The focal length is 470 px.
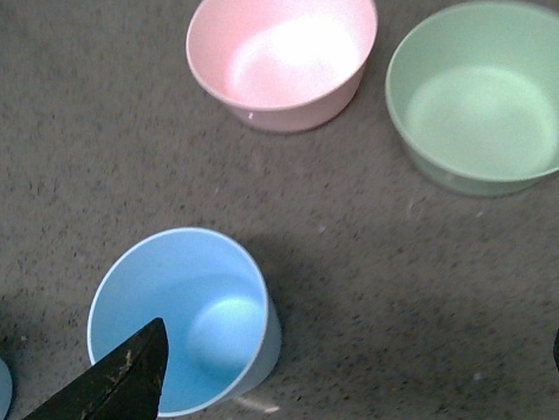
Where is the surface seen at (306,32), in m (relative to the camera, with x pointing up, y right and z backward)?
(0.125, 0.020, -0.335)

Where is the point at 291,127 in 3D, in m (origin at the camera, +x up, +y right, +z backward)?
(0.052, 0.008, -0.297)

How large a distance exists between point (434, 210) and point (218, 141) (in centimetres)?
14.8

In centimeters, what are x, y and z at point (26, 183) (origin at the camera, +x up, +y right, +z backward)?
(1.8, -17.5, -33.9)

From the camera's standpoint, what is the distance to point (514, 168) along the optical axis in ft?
0.880

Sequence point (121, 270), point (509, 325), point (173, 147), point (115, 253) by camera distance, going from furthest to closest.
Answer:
1. point (173, 147)
2. point (115, 253)
3. point (509, 325)
4. point (121, 270)

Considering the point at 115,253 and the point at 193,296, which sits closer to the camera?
the point at 193,296

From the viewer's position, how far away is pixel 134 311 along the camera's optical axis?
21.6 centimetres

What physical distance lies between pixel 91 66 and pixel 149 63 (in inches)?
1.87

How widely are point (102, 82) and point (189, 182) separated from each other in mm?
119

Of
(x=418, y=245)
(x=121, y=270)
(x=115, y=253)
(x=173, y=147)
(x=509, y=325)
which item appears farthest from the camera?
(x=173, y=147)

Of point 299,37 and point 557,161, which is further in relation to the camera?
point 299,37

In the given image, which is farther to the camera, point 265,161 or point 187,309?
point 265,161

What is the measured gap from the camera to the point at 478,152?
27.8 cm

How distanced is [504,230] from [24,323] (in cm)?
29.2

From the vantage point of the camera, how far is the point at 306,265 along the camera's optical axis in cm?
27.3

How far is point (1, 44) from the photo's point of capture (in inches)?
15.87

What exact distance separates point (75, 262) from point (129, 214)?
4.4 cm

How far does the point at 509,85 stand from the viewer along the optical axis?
28.8cm

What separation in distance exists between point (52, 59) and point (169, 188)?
16.4 cm

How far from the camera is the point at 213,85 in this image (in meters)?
0.306

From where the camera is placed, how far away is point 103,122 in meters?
0.349

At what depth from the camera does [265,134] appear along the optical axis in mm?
316
